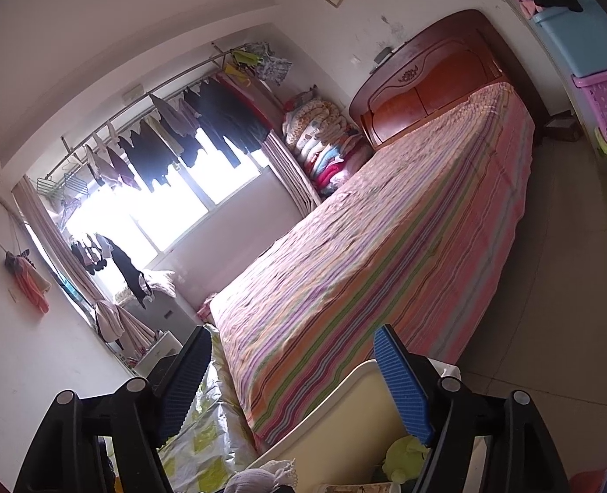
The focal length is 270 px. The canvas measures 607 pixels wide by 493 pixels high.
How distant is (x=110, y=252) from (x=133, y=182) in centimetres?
82.8

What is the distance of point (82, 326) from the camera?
50.34 inches

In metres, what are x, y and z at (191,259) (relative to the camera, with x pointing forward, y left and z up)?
(2.700, 1.194, -0.128)

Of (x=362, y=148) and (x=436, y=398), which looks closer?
(x=436, y=398)

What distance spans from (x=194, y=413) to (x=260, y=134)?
2576mm

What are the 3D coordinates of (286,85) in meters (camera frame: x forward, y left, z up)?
(2.828, 0.185, 1.942)

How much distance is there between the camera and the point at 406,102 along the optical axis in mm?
1824

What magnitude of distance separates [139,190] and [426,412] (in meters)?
2.837

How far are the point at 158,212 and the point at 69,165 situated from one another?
3.822ft

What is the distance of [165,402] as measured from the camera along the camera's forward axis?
0.062 metres

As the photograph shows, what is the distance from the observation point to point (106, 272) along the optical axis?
1949 millimetres

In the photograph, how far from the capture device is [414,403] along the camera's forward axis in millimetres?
68

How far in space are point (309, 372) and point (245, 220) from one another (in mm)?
2688

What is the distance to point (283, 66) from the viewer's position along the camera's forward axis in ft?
7.635

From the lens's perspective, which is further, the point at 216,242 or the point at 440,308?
the point at 216,242

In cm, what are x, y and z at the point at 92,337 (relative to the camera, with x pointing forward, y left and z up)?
(131.3, 140.5, -58.6)

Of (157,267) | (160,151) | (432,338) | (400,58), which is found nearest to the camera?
(432,338)

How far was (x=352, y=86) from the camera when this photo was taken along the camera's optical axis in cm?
221.7

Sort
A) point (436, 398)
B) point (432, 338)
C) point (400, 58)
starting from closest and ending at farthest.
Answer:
point (436, 398), point (432, 338), point (400, 58)

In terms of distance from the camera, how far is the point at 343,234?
81.7 centimetres

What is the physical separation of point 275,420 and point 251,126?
2619 millimetres

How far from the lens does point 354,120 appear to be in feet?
8.078

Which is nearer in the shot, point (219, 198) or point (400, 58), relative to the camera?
point (400, 58)
